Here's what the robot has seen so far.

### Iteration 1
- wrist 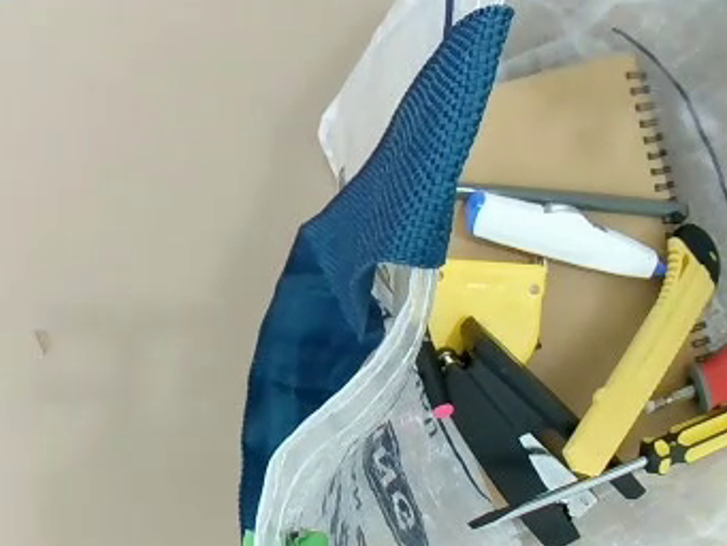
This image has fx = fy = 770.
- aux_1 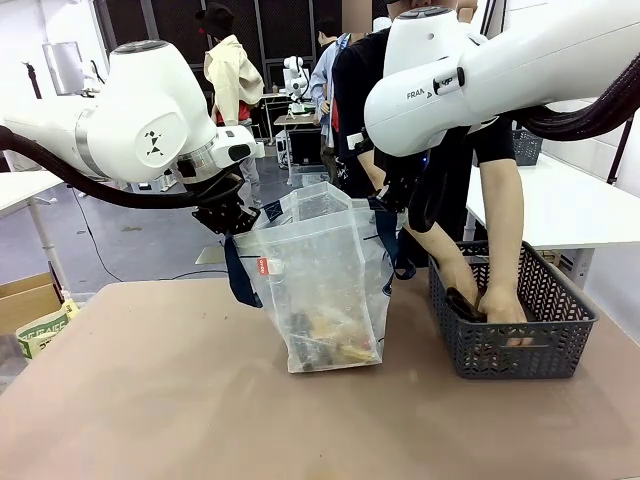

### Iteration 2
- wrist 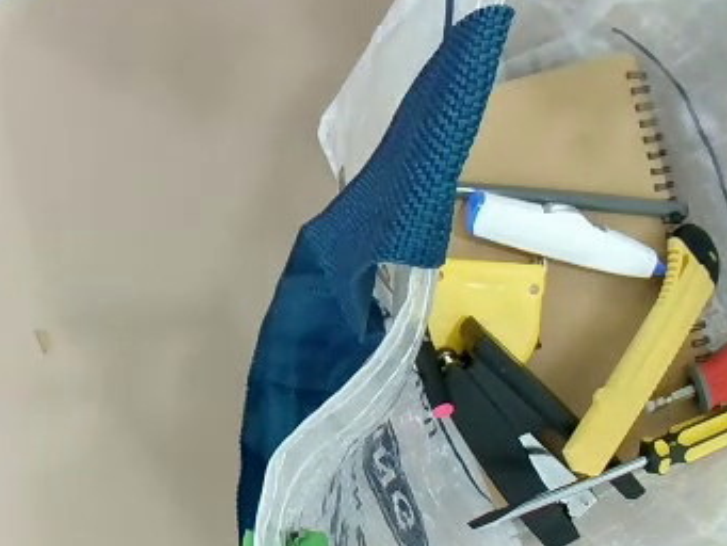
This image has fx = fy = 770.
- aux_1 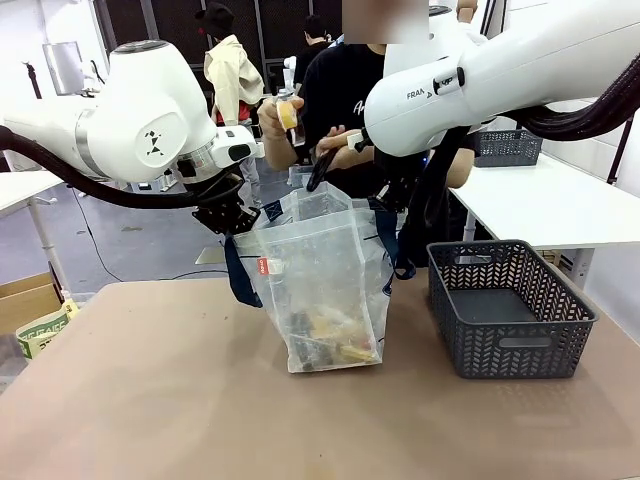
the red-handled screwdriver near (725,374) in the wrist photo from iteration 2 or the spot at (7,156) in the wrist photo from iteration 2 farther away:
spot at (7,156) in the wrist photo from iteration 2
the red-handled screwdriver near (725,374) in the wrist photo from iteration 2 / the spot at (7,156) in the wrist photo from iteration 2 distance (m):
0.379
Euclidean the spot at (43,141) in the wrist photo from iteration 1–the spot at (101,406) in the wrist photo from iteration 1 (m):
0.145
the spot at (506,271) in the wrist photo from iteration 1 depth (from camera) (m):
0.341
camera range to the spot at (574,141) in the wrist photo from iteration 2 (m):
0.358
